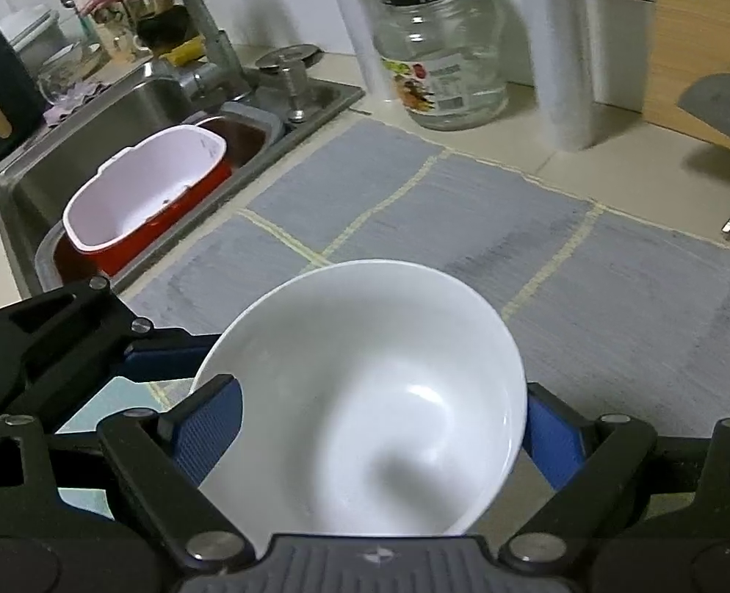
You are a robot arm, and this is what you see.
### Which sits closer to the camera, the point at column 235, row 71 or the point at column 647, row 219, in this frame?
Closer: the point at column 647, row 219

### In this photo, does the point at column 236, row 295 lie less than 30 inches from the point the shot was taken from? (Y/N)
Y.

### Estimate how far the point at column 473, row 391 lies from the point at column 235, row 71 in the physical scene.
I'd say 24.1 inches.

### Distance, the point at column 499, row 120 to the point at column 236, row 295?
Approximately 10.6 inches.

